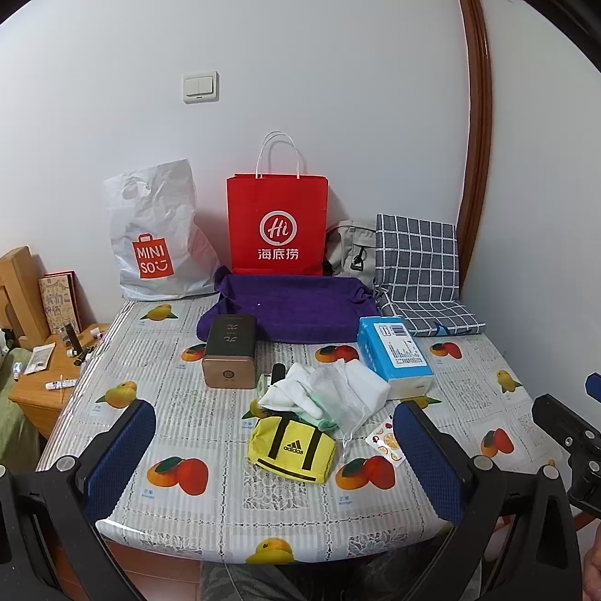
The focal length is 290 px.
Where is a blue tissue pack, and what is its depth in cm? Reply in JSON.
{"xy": [395, 358], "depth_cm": 42.6}
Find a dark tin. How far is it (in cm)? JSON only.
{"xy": [230, 358], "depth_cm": 41.7}
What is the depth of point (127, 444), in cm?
8.1
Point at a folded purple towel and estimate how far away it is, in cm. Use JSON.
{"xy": [288, 307], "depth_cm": 64.1}
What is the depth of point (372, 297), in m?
0.632
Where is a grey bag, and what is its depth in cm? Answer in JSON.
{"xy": [351, 247], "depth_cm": 68.5}
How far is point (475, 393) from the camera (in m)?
0.428
